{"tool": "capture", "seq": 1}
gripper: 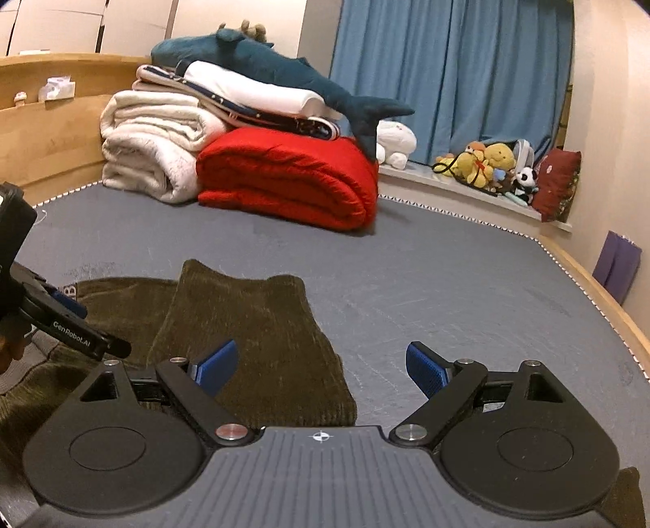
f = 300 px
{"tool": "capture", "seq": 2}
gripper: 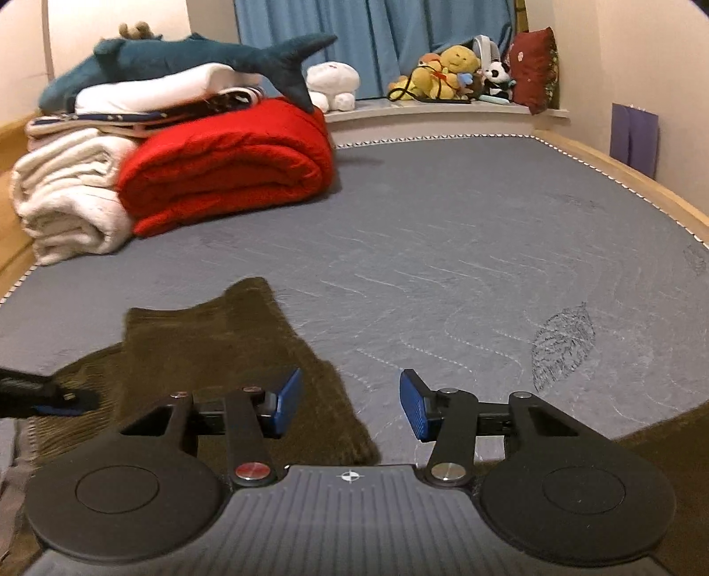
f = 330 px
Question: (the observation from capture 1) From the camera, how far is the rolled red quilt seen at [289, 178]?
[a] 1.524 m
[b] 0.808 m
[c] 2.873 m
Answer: [b]

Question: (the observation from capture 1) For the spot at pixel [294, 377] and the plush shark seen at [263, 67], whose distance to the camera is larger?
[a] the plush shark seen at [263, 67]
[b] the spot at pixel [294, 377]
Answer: [a]

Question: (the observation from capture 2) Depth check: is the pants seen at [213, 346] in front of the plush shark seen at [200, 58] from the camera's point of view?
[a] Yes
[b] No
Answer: [a]

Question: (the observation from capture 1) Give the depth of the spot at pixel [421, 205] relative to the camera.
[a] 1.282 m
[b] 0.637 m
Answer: [a]

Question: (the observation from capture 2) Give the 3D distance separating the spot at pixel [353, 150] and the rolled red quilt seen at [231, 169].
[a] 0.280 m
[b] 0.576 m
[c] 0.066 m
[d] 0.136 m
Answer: [b]

